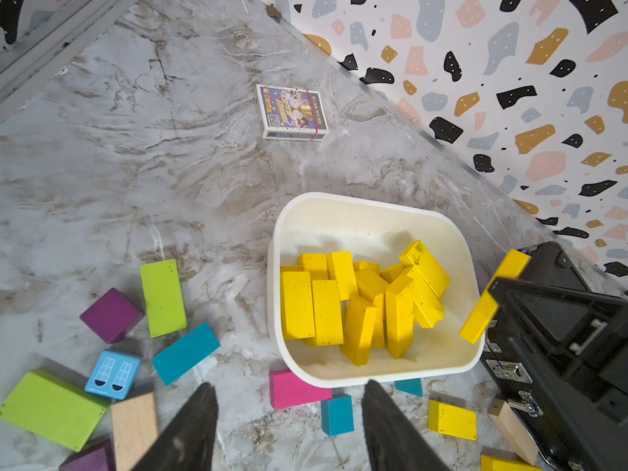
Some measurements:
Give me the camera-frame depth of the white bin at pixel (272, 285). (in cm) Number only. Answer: 21.4
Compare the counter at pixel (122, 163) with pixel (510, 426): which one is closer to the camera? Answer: counter at pixel (122, 163)
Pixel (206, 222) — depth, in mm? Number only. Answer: 263
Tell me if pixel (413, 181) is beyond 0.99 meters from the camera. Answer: No
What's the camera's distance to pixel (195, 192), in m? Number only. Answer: 0.266
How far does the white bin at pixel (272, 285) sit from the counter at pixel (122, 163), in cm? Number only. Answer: 18.5
